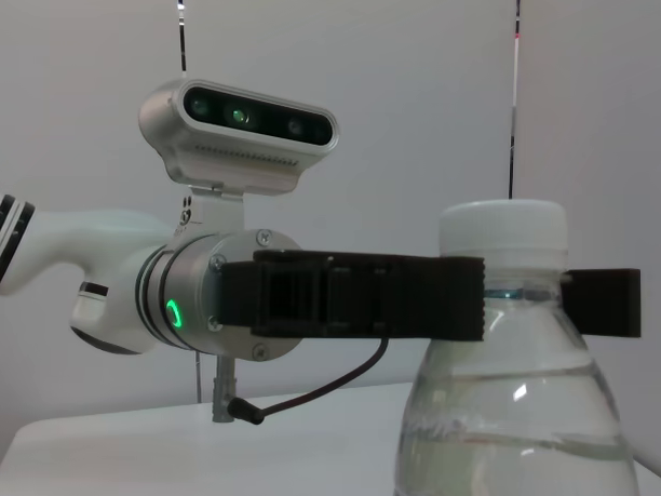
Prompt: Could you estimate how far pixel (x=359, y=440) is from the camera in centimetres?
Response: about 67.7 cm

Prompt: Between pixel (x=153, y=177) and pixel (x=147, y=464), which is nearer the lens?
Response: pixel (x=147, y=464)

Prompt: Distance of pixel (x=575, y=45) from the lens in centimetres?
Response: about 69.6 cm

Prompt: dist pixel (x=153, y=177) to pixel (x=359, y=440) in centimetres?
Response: about 36.0 cm

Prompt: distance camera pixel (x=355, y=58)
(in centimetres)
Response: about 75.2 cm

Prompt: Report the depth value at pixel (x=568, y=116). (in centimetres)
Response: about 71.3 cm

